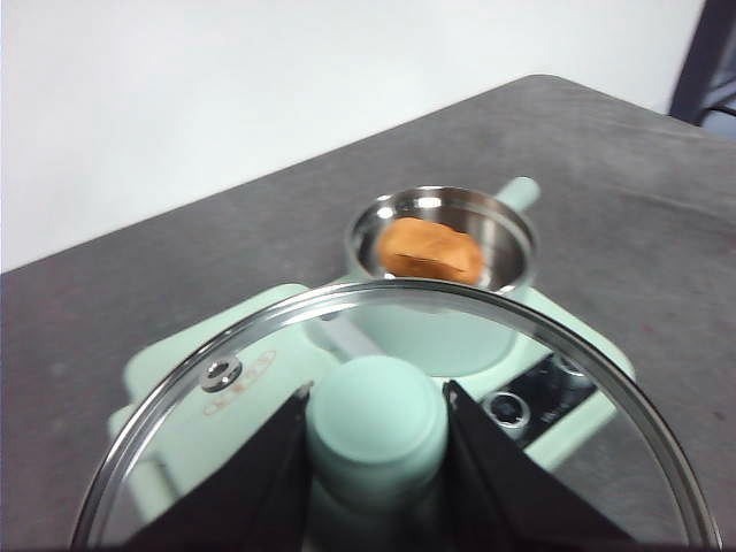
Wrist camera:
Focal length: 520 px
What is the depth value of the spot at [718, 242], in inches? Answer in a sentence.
The camera is separated from the spot at [718, 242] by 25 in.
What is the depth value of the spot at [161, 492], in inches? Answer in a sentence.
The camera is separated from the spot at [161, 492] by 6 in.
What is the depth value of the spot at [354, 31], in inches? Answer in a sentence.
The camera is separated from the spot at [354, 31] by 30 in.
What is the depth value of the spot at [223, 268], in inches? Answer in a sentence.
The camera is separated from the spot at [223, 268] by 25 in.
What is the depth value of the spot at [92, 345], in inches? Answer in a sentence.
The camera is separated from the spot at [92, 345] by 21 in.
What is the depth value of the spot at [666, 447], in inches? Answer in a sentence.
The camera is separated from the spot at [666, 447] by 6 in.
